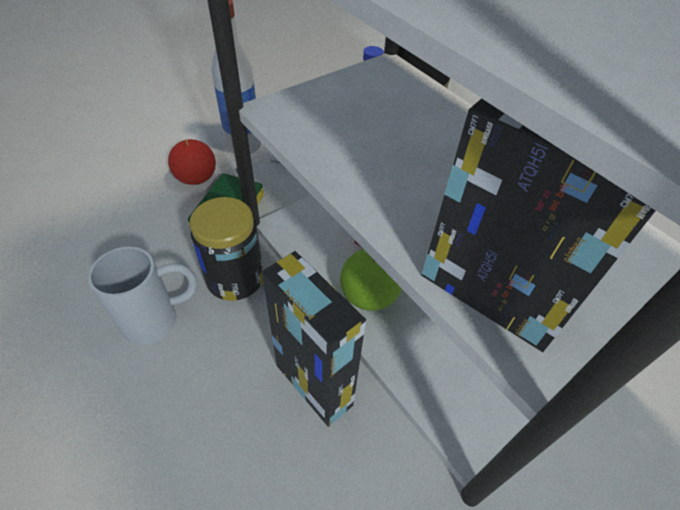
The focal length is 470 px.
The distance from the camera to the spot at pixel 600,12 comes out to 265 mm.
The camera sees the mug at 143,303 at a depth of 500 mm.
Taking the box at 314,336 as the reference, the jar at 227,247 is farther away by 137 mm.
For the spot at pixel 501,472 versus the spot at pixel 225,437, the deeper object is the spot at pixel 225,437.
